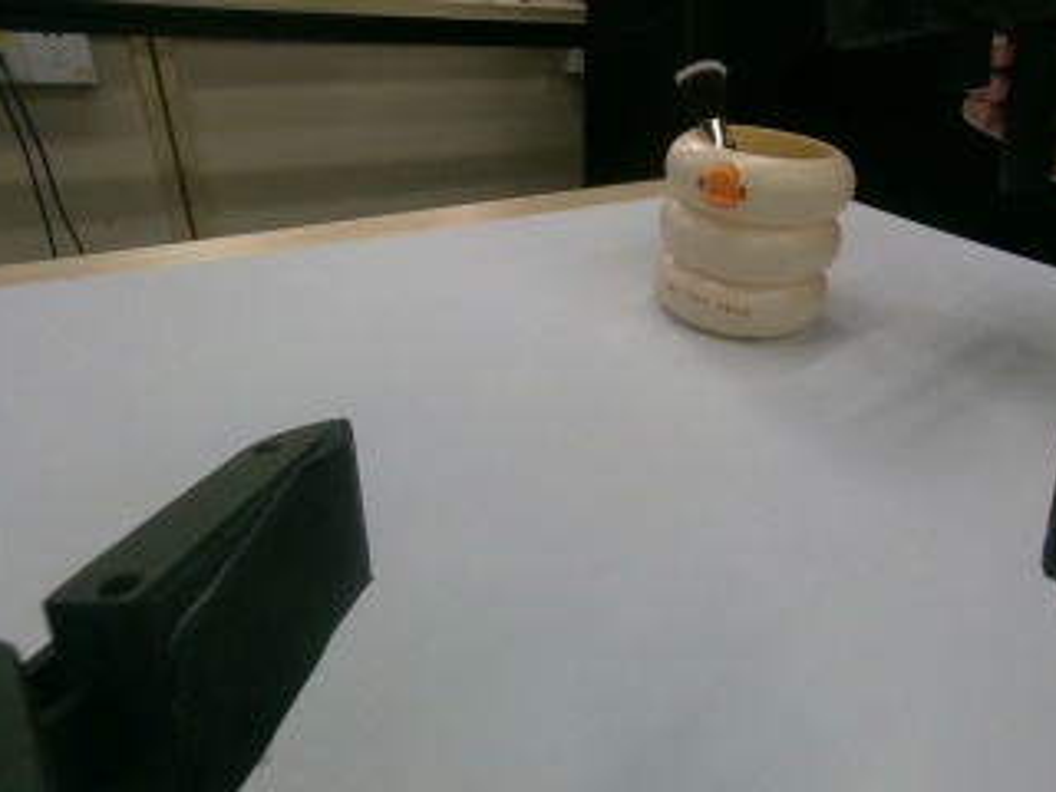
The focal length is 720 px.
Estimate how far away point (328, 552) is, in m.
0.081
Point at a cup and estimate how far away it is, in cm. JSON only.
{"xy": [757, 193], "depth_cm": 35.1}
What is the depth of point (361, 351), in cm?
34.7
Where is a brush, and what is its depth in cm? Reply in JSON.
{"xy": [704, 74], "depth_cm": 38.5}
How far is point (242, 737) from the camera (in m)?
0.065
